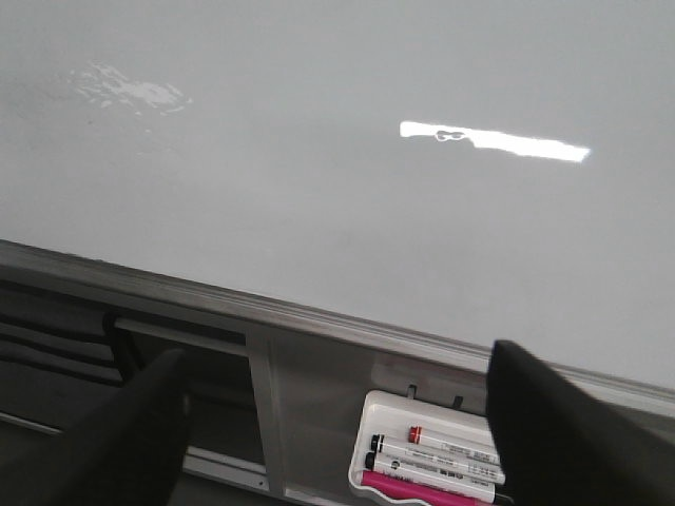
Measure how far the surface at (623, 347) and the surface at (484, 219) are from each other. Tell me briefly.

Approximately 11.6 centimeters.

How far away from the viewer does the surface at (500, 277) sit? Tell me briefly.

About 32.4 centimeters from the camera.

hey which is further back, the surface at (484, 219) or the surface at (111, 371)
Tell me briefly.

The surface at (111, 371) sits farther back.

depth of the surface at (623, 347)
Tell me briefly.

About 31.9 centimeters.

